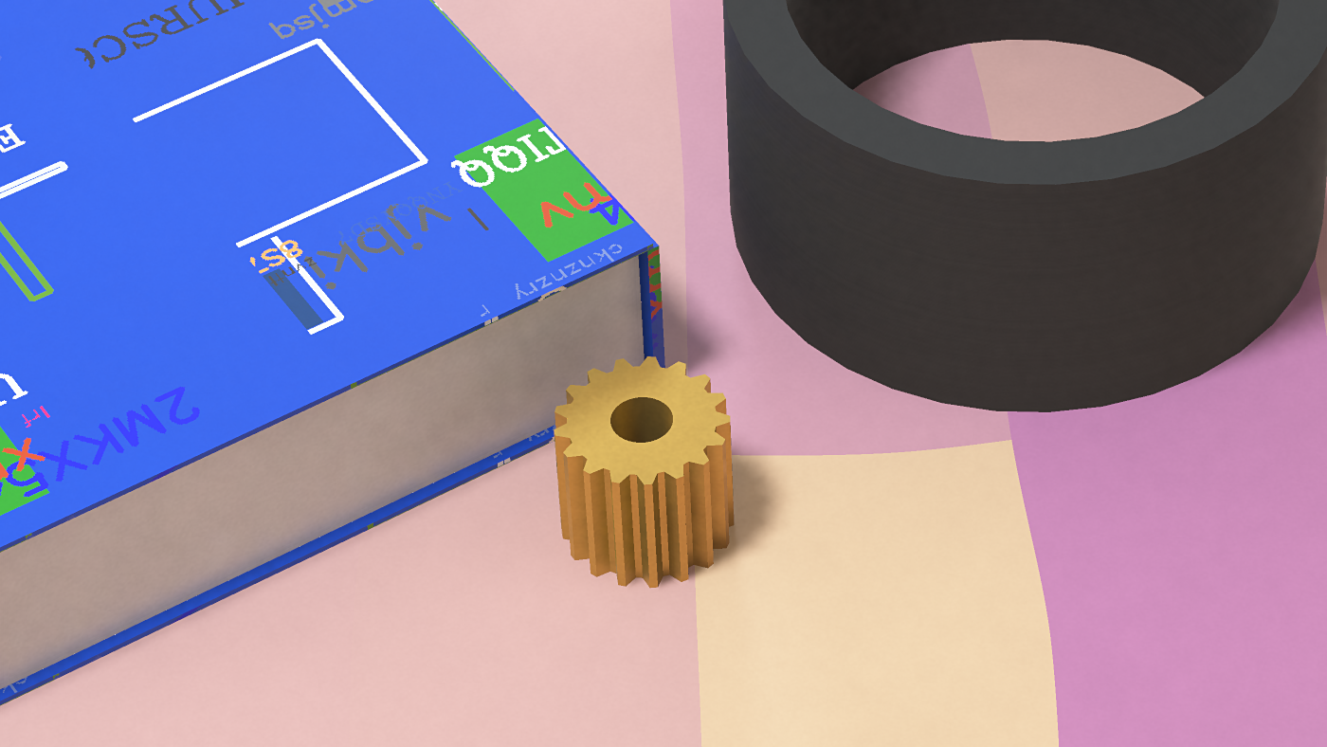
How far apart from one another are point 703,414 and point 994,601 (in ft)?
0.17

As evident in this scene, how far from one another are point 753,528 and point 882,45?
0.339ft

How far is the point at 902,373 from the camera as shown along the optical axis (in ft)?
2.38

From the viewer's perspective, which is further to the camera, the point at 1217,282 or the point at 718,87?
the point at 718,87

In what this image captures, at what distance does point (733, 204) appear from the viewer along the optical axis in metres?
0.75

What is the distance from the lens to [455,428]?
0.71m

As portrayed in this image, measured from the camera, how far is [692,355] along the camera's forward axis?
0.74 meters

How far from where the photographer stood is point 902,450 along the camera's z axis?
2.365 ft

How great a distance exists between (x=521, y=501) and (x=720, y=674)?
4.6 centimetres

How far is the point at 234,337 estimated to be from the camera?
69.8 centimetres

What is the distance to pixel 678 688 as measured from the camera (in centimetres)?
69.0

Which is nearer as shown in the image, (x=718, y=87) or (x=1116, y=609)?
(x=1116, y=609)

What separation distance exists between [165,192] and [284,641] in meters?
0.07

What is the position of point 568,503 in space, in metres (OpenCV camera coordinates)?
(-0.014, 0.019, 0.700)

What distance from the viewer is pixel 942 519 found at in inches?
27.98

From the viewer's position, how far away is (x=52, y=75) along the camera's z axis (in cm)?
74.0

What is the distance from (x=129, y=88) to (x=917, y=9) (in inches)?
5.16

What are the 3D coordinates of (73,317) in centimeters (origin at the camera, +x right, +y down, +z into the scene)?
(-8.7, -0.8, 70.2)

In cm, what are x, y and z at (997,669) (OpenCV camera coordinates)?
(4.9, 4.3, 69.0)

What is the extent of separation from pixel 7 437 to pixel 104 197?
0.05 meters
